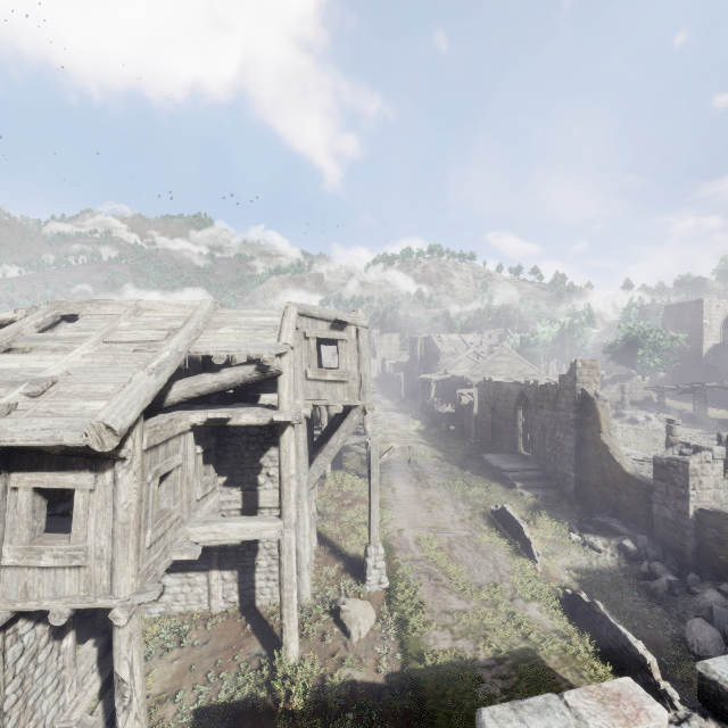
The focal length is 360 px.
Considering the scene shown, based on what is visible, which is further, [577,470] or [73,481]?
[577,470]

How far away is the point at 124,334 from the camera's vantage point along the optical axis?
362 inches

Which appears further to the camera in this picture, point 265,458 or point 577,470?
point 577,470

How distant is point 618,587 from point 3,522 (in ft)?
52.9

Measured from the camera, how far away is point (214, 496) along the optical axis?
34.7ft

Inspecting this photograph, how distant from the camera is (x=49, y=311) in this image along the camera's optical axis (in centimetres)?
1052

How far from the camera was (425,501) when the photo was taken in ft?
57.2

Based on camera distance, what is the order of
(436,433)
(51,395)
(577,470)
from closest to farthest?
(51,395)
(577,470)
(436,433)

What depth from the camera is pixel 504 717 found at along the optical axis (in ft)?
8.78

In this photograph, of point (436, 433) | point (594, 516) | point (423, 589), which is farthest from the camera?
point (436, 433)

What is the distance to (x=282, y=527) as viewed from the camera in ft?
29.5

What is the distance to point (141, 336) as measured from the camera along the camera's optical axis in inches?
360

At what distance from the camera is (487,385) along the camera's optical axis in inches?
1081

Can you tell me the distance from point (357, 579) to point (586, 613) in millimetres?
6711

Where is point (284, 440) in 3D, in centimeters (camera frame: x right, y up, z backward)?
(-198, -192, -910)

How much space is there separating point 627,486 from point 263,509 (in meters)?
14.3

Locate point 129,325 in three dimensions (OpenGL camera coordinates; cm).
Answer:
(-622, 101, -964)

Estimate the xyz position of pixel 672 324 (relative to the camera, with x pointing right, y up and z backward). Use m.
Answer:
(33.35, 4.24, -39.31)

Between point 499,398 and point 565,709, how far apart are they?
24165 mm

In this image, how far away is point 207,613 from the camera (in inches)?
430

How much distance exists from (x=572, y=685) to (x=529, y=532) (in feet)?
22.2

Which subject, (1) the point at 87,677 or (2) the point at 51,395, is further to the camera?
(1) the point at 87,677

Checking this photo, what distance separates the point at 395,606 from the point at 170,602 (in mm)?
6719
